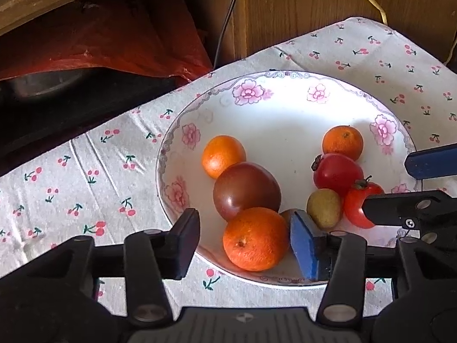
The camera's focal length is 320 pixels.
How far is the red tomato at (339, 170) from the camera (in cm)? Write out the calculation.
Physical size ≈ 2.5 cm
Endpoints: (332, 190), (346, 156)
Size in the image = √((346 − 332)² + (190 − 156)²) = 37 px
Depth = focal length × physical size ÷ size in the image = 320 × 2.5 ÷ 37 = 21.6 cm
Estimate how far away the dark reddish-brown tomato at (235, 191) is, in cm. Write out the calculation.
Physical size ≈ 4.0 cm
Endpoints: (212, 196), (277, 183)
Size in the image = √((277 − 212)² + (196 − 183)²) = 66 px
Depth = focal length × physical size ÷ size in the image = 320 × 4.0 ÷ 66 = 19.4 cm
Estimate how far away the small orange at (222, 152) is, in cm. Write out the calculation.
Physical size ≈ 3.1 cm
Endpoints: (202, 166), (240, 142)
Size in the image = √((240 − 202)² + (166 − 142)²) = 45 px
Depth = focal length × physical size ÷ size in the image = 320 × 3.1 ÷ 45 = 22.0 cm
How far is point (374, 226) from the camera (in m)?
0.193
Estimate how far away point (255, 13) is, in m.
0.333
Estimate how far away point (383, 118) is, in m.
0.239
